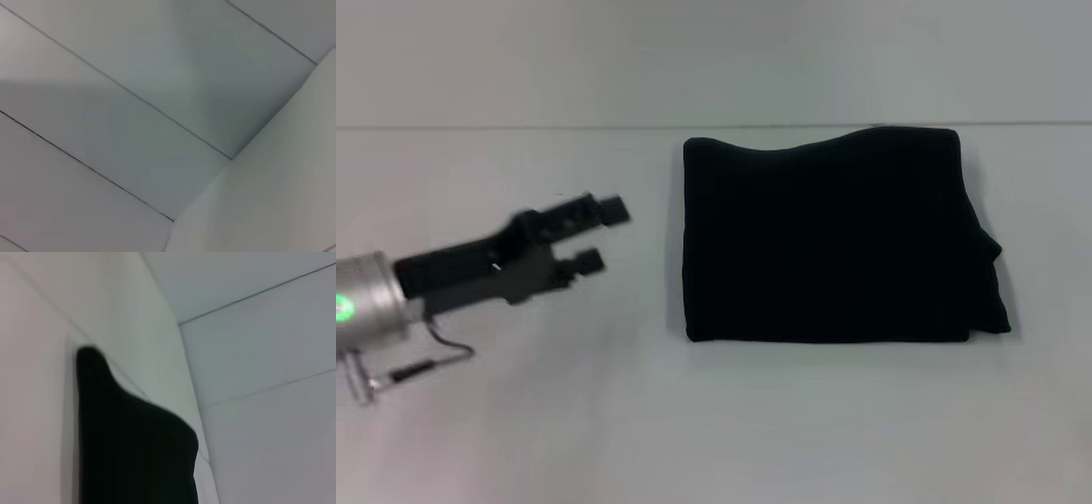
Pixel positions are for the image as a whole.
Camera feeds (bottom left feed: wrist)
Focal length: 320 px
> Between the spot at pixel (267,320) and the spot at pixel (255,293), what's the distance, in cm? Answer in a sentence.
The segment joining the spot at pixel (267,320) and the spot at pixel (255,293) has a length of 12.8 centimeters.
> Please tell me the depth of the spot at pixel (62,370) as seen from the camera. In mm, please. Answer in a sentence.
From the lens, the spot at pixel (62,370) is about 332 millimeters away.
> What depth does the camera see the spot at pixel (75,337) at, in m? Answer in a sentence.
The estimated depth of the spot at pixel (75,337) from the camera is 0.387 meters.
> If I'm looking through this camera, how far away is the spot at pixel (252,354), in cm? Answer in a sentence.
From the viewpoint of this photo, the spot at pixel (252,354) is 105.5 centimeters away.
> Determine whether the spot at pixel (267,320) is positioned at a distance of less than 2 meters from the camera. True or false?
True.
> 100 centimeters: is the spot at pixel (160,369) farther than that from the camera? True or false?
False.
